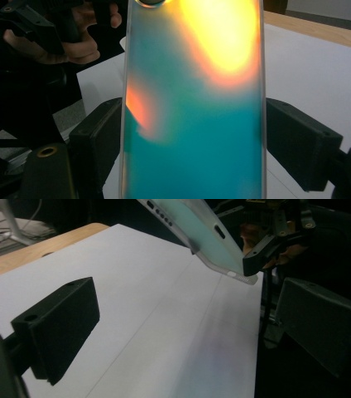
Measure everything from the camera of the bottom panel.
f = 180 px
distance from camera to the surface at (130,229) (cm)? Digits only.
60.6
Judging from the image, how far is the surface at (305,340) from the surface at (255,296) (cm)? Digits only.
39.2
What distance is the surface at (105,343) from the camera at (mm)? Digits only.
277
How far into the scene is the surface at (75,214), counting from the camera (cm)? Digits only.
157.0
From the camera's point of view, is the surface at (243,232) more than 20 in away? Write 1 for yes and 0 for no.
0
